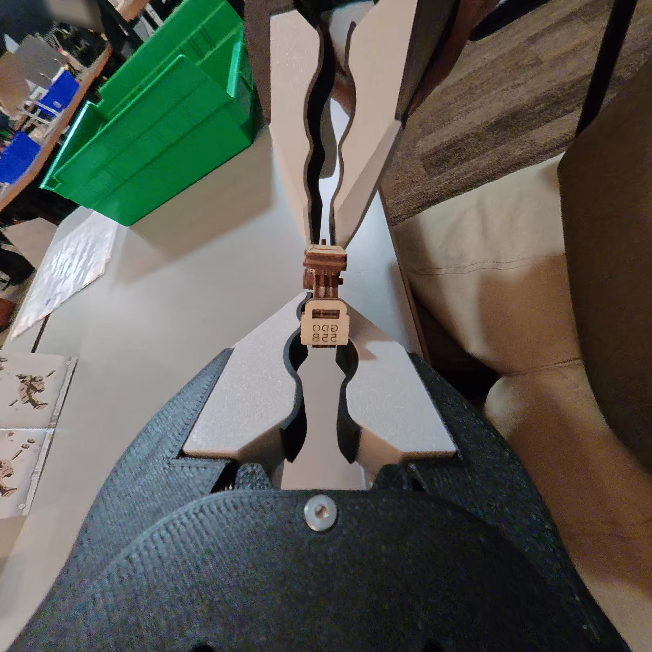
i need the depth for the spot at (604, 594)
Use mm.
145 mm.

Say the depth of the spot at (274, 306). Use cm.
22.7 cm.

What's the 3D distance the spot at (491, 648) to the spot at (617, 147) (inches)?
8.7 in.

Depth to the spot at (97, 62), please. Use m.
2.209 m.

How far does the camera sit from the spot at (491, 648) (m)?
0.037 m.

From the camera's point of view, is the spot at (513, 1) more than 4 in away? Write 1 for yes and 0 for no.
1

